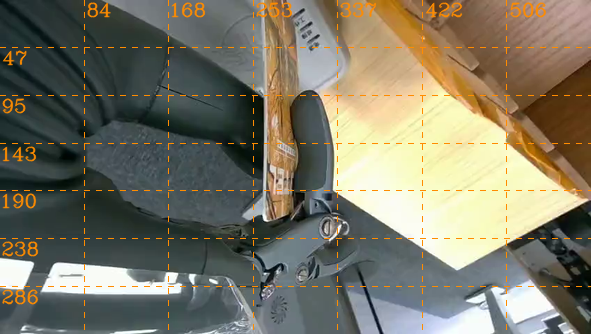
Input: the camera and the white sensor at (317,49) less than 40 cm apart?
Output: yep
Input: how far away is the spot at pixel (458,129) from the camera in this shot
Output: 28.3 cm
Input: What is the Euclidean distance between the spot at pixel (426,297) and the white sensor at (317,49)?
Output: 329.2 cm
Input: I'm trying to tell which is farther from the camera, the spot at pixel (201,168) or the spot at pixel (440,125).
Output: the spot at pixel (201,168)
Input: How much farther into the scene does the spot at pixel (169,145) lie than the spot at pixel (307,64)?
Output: 94.3 cm
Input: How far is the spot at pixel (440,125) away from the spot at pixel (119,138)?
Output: 108.0 cm
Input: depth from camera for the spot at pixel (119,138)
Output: 105.0 cm
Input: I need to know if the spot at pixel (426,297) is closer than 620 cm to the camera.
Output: yep
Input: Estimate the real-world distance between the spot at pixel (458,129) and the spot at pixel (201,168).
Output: 108.8 cm
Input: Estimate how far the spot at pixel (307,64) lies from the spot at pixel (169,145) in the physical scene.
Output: 105.7 cm
